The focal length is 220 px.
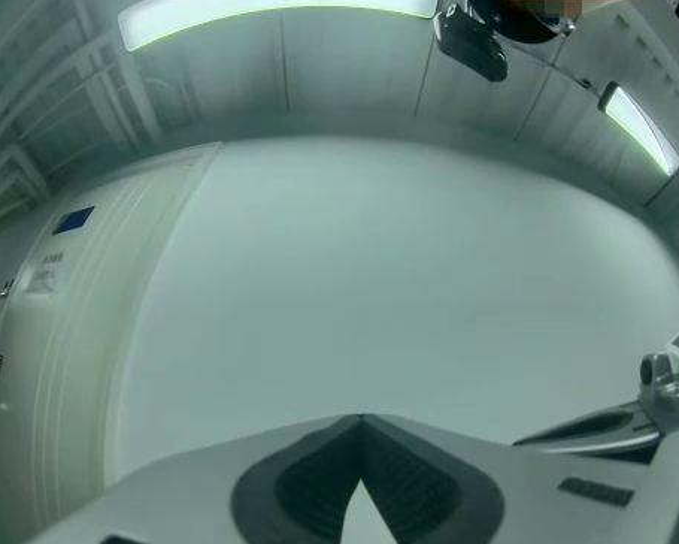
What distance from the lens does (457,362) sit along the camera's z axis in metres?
0.383

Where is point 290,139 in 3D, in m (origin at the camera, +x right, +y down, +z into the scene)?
(-0.193, -0.514, 0.826)

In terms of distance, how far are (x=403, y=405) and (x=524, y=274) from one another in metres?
0.495

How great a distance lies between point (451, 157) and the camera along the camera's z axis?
0.813 metres

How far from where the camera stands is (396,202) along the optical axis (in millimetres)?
628

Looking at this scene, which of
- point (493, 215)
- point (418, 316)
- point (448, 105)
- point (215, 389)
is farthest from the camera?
point (448, 105)

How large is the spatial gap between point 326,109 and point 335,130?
0.895ft

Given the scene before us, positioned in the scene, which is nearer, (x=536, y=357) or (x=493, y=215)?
(x=536, y=357)

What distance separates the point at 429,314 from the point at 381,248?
7.51 inches

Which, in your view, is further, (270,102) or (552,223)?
(270,102)

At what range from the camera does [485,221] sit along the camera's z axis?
611 millimetres

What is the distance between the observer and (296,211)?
59.4 centimetres

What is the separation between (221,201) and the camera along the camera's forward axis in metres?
0.622

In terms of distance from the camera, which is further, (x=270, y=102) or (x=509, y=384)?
(x=270, y=102)

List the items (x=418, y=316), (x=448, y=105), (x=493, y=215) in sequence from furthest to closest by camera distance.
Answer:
(x=448, y=105) → (x=493, y=215) → (x=418, y=316)

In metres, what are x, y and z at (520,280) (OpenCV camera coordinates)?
(0.481, 0.008, 0.498)

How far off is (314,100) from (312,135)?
0.378 metres

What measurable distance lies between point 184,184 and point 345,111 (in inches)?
31.62

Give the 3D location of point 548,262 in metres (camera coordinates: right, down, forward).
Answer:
(0.646, -0.052, 0.542)

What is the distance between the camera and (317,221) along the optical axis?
22.60 inches

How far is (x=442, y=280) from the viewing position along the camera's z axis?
488 mm

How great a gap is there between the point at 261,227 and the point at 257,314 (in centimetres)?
23.5

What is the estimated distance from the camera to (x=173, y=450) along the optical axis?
28.0 centimetres
